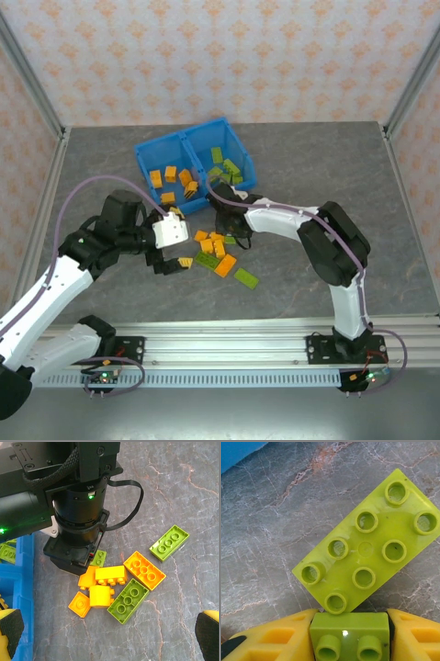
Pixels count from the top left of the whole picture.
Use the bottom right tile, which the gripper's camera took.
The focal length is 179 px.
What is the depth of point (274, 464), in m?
0.099
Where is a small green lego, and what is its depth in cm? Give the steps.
Pixel: (350, 623)
Opposite edges: (310, 636), (389, 636)
Size in the image = 389 - 310 = 79 px
Physical size ≈ 3.2 cm
Depth = focal length × physical size / size in the image = 179 × 3.2 / 79 = 7.3 cm
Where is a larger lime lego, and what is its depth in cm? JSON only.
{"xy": [371, 540], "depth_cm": 7.3}
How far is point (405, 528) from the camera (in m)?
0.071
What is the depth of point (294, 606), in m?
0.102
